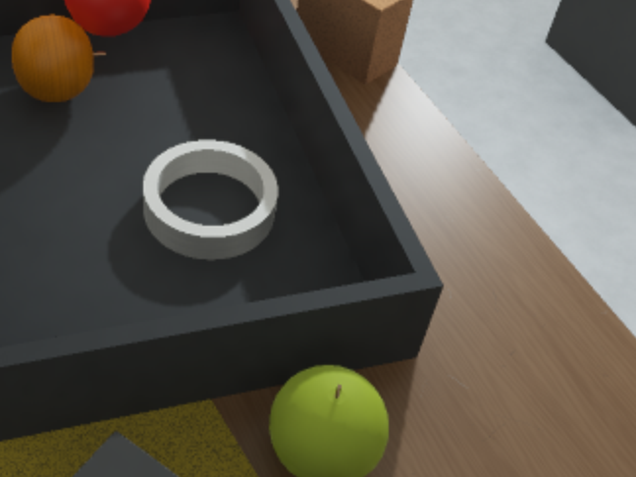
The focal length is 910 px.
Compared with point (x=36, y=366), point (x=105, y=201) is farther from the lens by 0.17 m.
Point (x=464, y=124) has a depth from the camera of 2.11 m.
Point (x=613, y=87) lies at roughly 2.20 m from the camera.
For point (x=275, y=95) versus point (x=411, y=34), closer to the camera is point (x=275, y=95).
